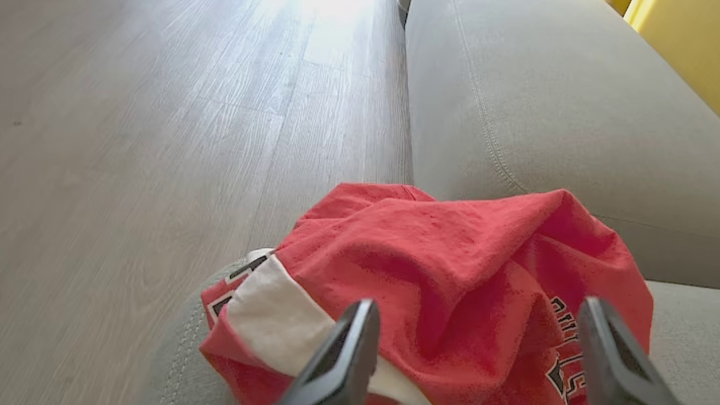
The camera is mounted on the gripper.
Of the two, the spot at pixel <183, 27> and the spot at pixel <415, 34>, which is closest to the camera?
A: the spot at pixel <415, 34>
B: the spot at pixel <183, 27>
A
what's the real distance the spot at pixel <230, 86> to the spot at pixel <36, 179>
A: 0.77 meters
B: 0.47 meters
B
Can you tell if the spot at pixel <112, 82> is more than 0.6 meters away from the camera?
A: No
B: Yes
B
